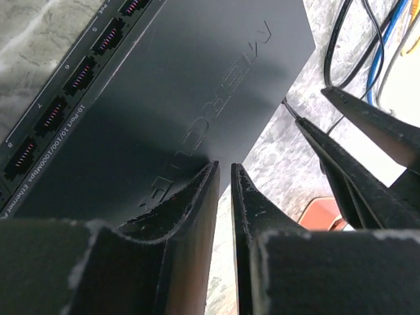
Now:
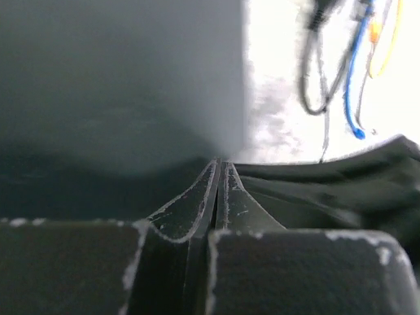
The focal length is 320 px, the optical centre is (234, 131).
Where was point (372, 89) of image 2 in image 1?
[398, 68]
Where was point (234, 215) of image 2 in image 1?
on the gripper
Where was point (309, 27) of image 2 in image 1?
out of view
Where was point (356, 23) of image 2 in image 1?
out of view
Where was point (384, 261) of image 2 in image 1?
on the gripper
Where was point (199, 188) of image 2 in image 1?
on the gripper
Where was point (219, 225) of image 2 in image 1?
on the gripper
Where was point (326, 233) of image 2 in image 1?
on the gripper
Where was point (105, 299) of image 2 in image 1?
on the gripper
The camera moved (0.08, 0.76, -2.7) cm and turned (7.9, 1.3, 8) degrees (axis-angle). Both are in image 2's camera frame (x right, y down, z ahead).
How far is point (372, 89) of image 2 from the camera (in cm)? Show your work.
Same point in image 1: (398, 68)
Lens distortion: small
Corrected for the turn = (398, 68) rotated by (-7.9, -1.3, -8) degrees = (379, 92)
Parallax in x = 379 - 372 = 7 px, too small to triangulate
Depth ≈ 55.3 cm
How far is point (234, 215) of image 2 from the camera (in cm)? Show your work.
Same point in image 1: it moves with the camera, so can't triangulate
Depth ≈ 8.5 cm
